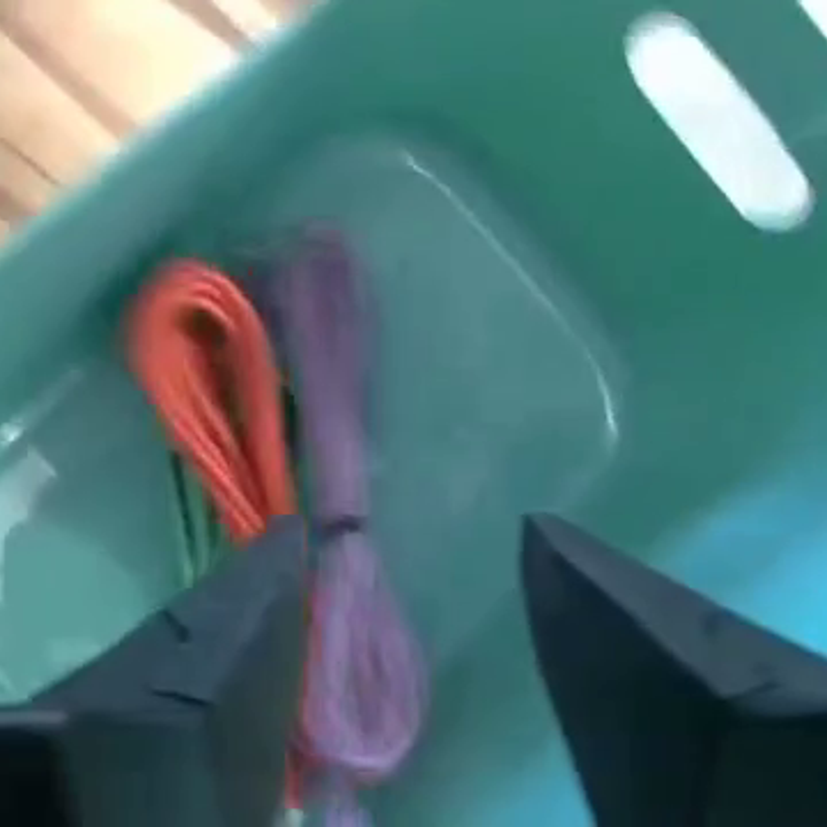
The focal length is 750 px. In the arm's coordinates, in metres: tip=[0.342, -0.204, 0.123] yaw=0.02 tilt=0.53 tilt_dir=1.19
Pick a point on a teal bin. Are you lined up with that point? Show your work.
Teal bin: at (699, 380)
Going straight down, the gripper lands at: (297, 522)
Gap right in the image: about 0.123 m
Gap up in the image: about 0.046 m
Image right, in the arm's axes = (cos(yaw), sin(yaw)) = (cos(0.02), sin(0.02)) = (1.000, 0.020)
Image up, in the arm's axes = (-sin(yaw), cos(yaw)) = (-0.020, 1.000)
Move = gap right * image right + gap up * image up = 0.123 * (1.000, 0.020) + 0.046 * (-0.020, 1.000) = (0.122, 0.048) m
Goal = tip + move = (0.342, -0.204) + (0.122, 0.048) = (0.464, -0.156) m
Length of the move = sqrt(0.122^2 + 0.048^2) = 0.131 m
Lined up (within 0.02 m)? 0.131 >= 0.02, so no
